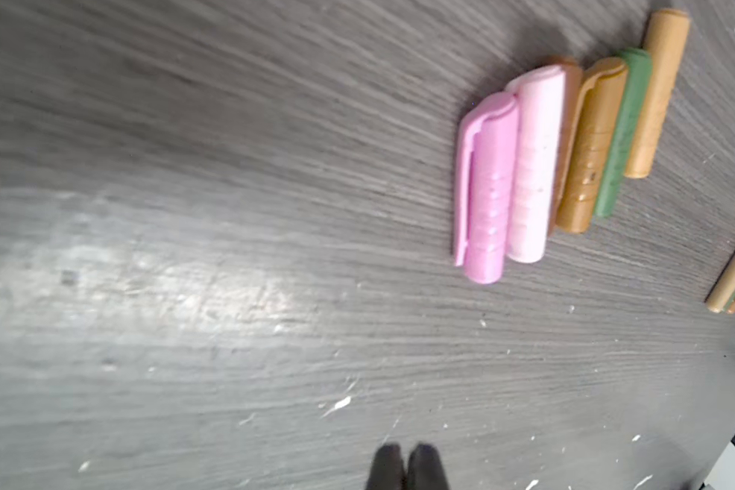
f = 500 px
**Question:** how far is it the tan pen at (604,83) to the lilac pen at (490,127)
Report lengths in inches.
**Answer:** 1.9 in

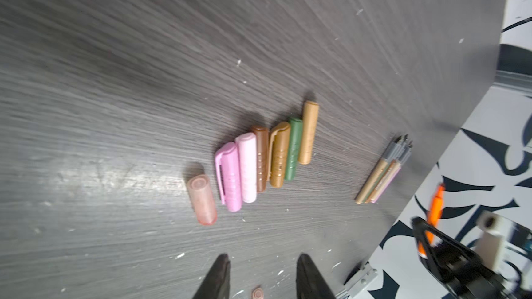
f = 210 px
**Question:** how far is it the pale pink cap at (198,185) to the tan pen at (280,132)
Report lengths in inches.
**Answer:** 2.8 in

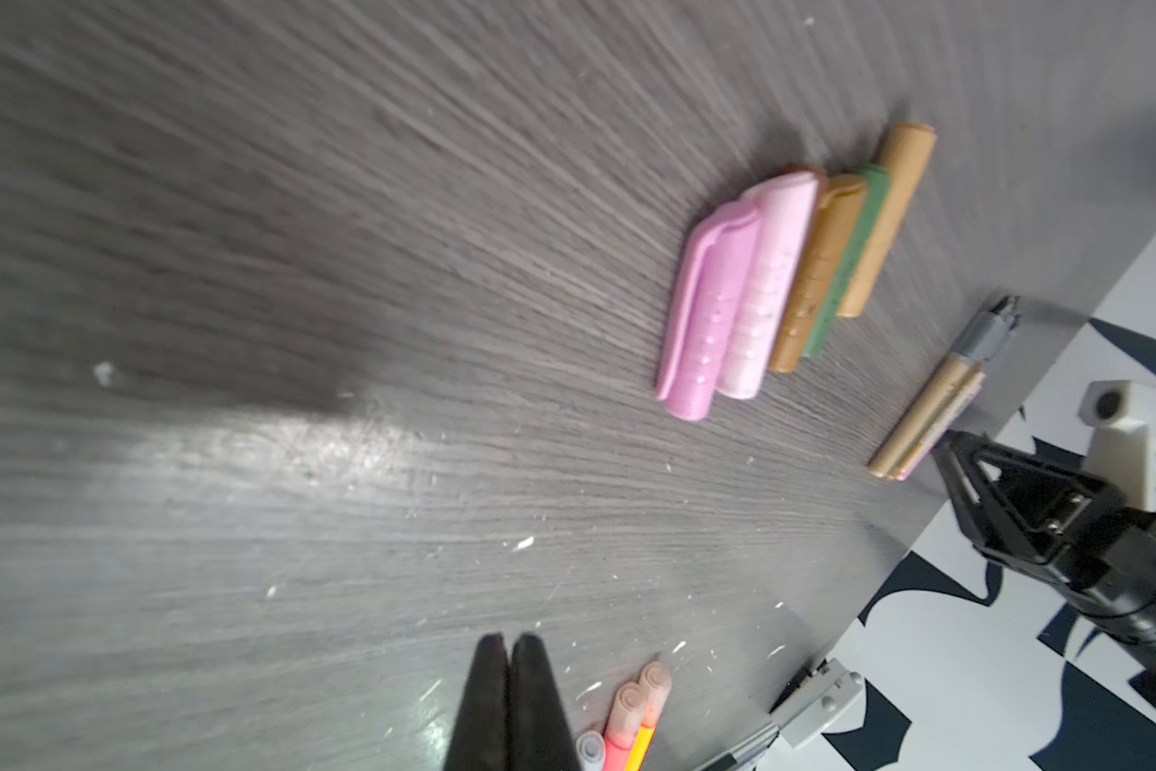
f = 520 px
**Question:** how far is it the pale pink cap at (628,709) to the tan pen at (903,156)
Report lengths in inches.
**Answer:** 10.1 in

